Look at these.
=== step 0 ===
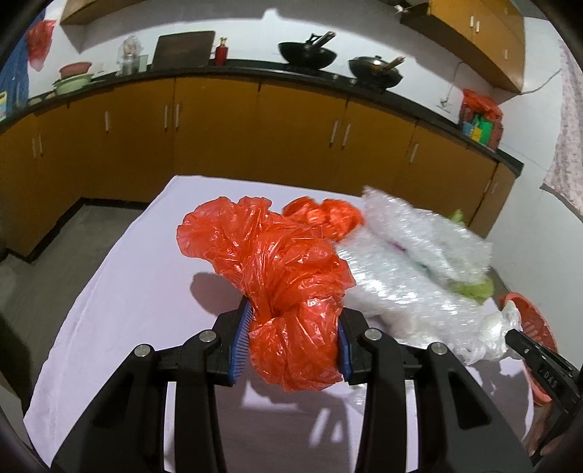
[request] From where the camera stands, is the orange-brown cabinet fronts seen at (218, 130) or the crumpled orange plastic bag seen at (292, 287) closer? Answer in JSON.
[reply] {"answer": "crumpled orange plastic bag"}
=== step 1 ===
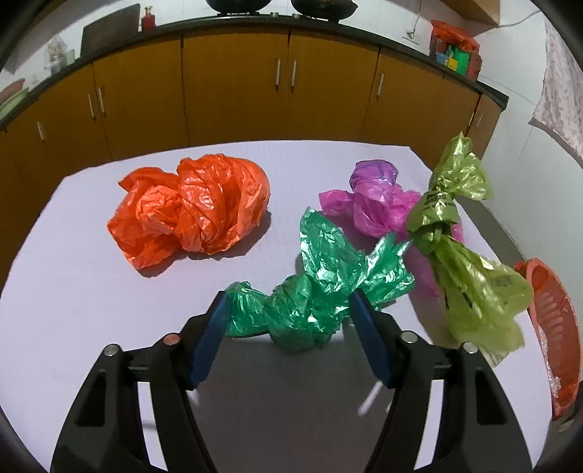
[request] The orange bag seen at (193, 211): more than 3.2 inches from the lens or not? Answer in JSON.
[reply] {"answer": true}
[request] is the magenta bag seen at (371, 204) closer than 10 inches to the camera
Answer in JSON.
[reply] {"answer": true}
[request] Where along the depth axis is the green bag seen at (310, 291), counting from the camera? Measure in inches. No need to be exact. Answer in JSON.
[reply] {"answer_in": 4}
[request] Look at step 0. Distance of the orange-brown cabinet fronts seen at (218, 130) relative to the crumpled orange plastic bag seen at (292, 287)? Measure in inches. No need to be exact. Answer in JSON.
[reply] {"answer_in": 38}
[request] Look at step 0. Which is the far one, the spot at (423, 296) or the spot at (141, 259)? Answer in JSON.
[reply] {"answer": "spot at (141, 259)"}
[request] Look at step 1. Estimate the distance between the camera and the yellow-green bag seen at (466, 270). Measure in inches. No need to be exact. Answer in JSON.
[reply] {"answer_in": 4}
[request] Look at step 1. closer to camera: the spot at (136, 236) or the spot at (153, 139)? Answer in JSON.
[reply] {"answer": "spot at (136, 236)"}
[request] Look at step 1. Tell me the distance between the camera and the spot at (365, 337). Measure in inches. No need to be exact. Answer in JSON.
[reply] {"answer_in": 3}
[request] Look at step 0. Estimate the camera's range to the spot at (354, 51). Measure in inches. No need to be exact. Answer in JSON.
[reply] {"answer_in": 41}
